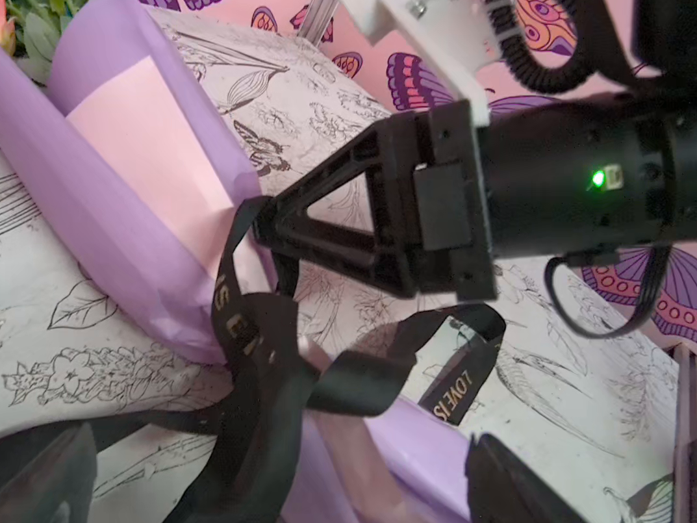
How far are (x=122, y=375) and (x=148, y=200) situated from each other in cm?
8.1

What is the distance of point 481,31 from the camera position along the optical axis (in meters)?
0.18

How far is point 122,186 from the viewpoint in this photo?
0.656 ft

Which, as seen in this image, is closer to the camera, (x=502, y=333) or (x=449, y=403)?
(x=449, y=403)

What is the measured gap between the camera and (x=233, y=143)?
11.15 inches

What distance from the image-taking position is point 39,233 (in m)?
0.23

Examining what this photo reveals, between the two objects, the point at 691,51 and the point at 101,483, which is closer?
the point at 691,51

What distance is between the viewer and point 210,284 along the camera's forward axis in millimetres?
202

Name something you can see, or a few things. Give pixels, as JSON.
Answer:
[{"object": "black ribbon", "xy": [252, 367]}]

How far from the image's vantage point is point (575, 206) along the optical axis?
0.17 meters

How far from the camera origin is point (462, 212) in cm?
15.5

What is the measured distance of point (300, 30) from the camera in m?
0.82

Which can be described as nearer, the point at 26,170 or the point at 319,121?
the point at 26,170

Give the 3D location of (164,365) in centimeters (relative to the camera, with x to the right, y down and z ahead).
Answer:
(-9.7, 5.0, 22.3)

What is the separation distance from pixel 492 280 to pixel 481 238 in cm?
1.4

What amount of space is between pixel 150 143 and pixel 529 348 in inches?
14.63

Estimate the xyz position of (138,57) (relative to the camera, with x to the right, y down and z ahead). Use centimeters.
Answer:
(-11.3, -10.3, 21.2)

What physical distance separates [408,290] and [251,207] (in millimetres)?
78
